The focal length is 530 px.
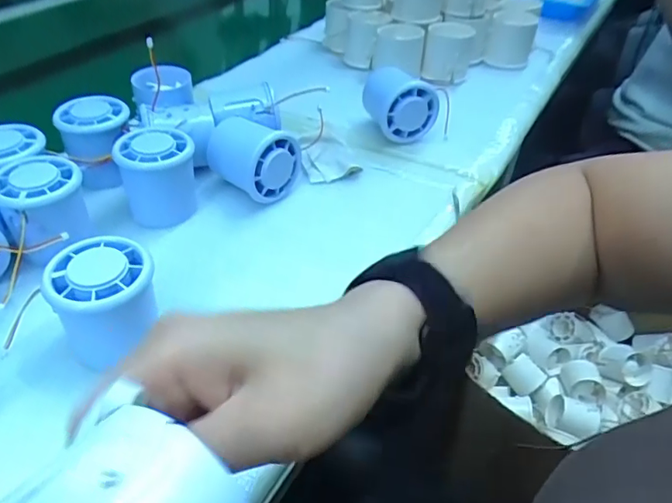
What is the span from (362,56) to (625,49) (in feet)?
4.384

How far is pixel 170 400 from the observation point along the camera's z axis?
5.92 inches

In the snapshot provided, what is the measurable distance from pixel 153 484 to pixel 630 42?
186.8cm

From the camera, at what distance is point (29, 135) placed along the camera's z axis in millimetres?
366

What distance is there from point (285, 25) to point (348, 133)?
0.979 metres

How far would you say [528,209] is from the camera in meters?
0.275

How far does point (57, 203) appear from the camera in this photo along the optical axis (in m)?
0.323

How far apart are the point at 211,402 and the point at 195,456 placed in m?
0.037

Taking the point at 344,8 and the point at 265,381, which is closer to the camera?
the point at 265,381

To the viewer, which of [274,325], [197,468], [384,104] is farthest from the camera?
[384,104]

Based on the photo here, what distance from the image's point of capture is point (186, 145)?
0.373 m

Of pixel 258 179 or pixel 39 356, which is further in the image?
pixel 258 179

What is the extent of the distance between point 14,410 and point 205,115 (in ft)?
0.849

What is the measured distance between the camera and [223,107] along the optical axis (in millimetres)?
430

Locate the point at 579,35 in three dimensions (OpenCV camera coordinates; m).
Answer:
(0.368, -0.328, 0.836)

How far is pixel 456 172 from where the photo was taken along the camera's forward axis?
471 millimetres

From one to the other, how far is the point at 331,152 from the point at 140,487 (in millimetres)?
377

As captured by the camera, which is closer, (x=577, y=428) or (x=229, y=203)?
(x=229, y=203)

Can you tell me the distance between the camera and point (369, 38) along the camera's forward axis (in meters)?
0.614

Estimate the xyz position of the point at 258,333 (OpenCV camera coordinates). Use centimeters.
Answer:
(-2.4, 2.5, 16.1)

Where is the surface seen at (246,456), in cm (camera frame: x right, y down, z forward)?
(-2.5, 5.6, 14.3)

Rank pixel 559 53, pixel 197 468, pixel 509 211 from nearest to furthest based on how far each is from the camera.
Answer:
pixel 197 468 < pixel 509 211 < pixel 559 53

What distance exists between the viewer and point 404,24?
24.28 inches
